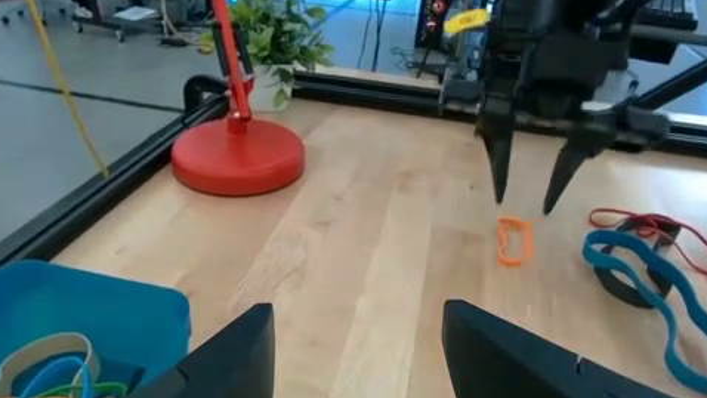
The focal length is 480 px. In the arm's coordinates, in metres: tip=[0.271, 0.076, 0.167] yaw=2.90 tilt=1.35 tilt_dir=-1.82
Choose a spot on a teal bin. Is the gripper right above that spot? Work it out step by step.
Teal bin: at (36, 301)
Going straight down, the gripper lands: below the picture
Offset right in the picture ≈ -0.178 m
Offset up in the picture ≈ 0.146 m
Picture right, in the arm's axes = (cos(yaw), sin(yaw)) = (cos(2.90), sin(2.90)) = (-0.971, 0.239)
Picture up, in the arm's axes = (-sin(yaw), cos(yaw)) = (-0.239, -0.971)
Move = offset right × picture right + offset up × picture up = -0.178 × (-0.971, 0.239) + 0.146 × (-0.239, -0.971) = (0.138, -0.184) m
New position = tip + move = (0.271, 0.076) + (0.138, -0.184) = (0.409, -0.108) m
Length of the move = √(0.138² + (-0.184)²) = 0.230 m
Lined up (within 0.02 m)? 0.230 ≥ 0.02, so no
